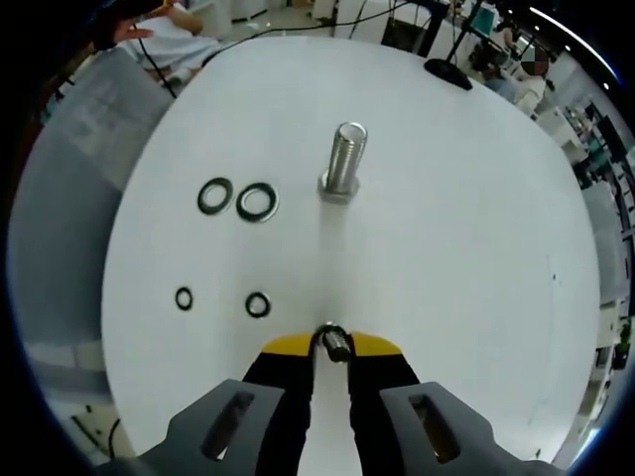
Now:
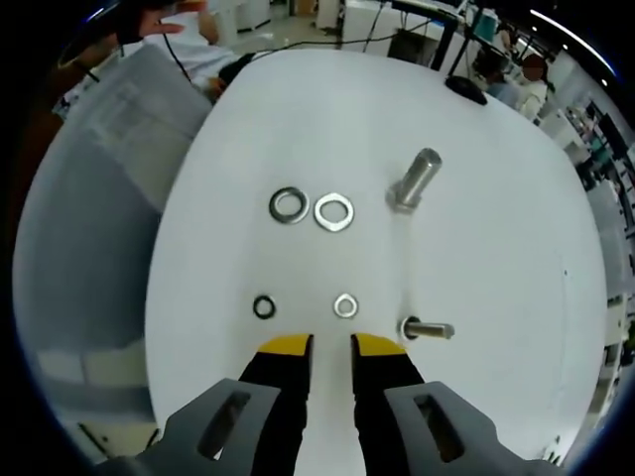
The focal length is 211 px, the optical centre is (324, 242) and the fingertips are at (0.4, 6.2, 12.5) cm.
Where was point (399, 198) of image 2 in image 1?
[331, 186]
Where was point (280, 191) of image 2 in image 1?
[210, 183]
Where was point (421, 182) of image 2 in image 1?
[348, 166]
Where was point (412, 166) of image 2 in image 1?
[335, 145]
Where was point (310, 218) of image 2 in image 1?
[232, 208]
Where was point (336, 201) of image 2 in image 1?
[263, 190]
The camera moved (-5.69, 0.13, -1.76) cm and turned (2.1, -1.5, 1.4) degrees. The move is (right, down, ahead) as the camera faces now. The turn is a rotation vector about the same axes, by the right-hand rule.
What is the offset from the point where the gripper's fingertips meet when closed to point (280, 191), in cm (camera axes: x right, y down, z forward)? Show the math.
In image 1: (210, 183)
Lens distortion: too large to triangulate
Depth by eye ~ 18.3 cm
Right of the camera ~ -4.0 cm
Down from the camera ~ -4.6 cm
Offset = (right, down, depth) - fingertips = (-4.0, -4.6, 18.3) - (0.4, 6.2, 12.5) = (-4.4, -10.8, 5.8) cm
Between the fingers? no
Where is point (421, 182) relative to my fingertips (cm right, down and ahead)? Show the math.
In image 1: (348, 166)
Lens distortion: too large to triangulate
Depth by eye ~ 14.4 cm
Right of the camera ~ 7.4 cm
Down from the camera ~ -4.5 cm
Offset = (right, down, depth) - fingertips = (7.4, -4.5, 14.4) - (0.4, 6.2, 12.5) = (7.0, -10.7, 1.9) cm
Between the fingers? no
